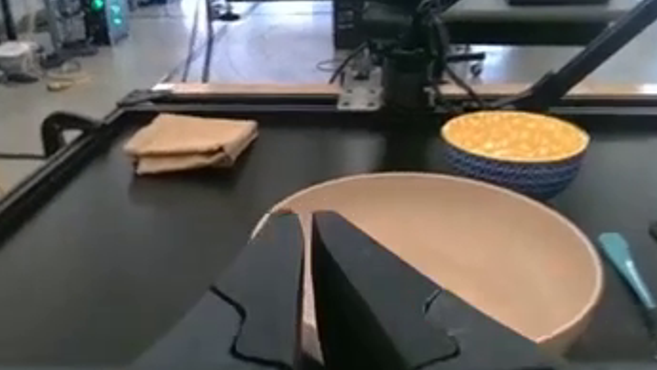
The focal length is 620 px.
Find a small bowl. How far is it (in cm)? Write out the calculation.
Position in the image: (499, 157)
Edges: (445, 127), (578, 168)
Size in the image = √((578 − 445)² + (168 − 127)²) = 139 px
True size ≈ 11.9 cm
Distance from the camera = focal length × true size ÷ size in the image = 620 × 11.9 ÷ 139 = 53.1 cm
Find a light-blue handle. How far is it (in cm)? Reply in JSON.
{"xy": [614, 243], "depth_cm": 46.8}
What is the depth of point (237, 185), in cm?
61.5
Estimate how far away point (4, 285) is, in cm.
48.1
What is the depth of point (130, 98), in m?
0.848
